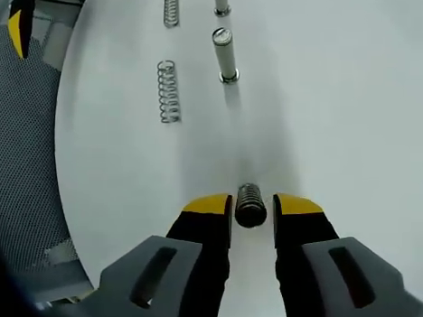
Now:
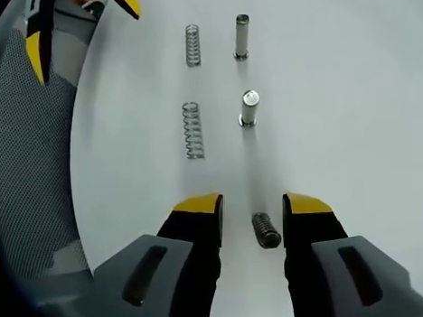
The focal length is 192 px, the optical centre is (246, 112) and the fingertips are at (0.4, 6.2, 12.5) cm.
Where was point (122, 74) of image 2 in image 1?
[105, 47]
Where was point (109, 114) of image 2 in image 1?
[91, 87]
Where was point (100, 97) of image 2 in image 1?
[84, 71]
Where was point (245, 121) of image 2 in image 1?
[226, 76]
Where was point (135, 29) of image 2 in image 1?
[117, 3]
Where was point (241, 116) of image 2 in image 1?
[221, 71]
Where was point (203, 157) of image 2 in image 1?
[179, 119]
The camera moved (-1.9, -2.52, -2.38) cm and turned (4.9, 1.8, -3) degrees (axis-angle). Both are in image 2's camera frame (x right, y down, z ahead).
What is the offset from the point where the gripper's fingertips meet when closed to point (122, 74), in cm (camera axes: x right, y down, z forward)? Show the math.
Match in image 1: (105, 47)
Lens distortion: too large to triangulate
Depth ≈ 19.4 cm
Right of the camera ≈ -15.0 cm
Down from the camera ≈ -4.5 cm
From the fingertips = (right, down, depth) - fingertips = (-15.0, -4.5, 19.4) - (0.4, 6.2, 12.5) = (-15.4, -10.7, 6.9) cm
Would the fingertips close on that exact spot? no
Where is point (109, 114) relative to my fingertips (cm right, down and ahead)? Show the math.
Match in image 1: (91, 87)
Lens distortion: too large to triangulate
Depth ≈ 17.8 cm
Right of the camera ≈ -15.5 cm
Down from the camera ≈ 0.2 cm
From the fingertips = (right, down, depth) - fingertips = (-15.5, 0.2, 17.8) - (0.4, 6.2, 12.5) = (-15.9, -6.0, 5.3) cm
Would the fingertips close on that exact spot? no
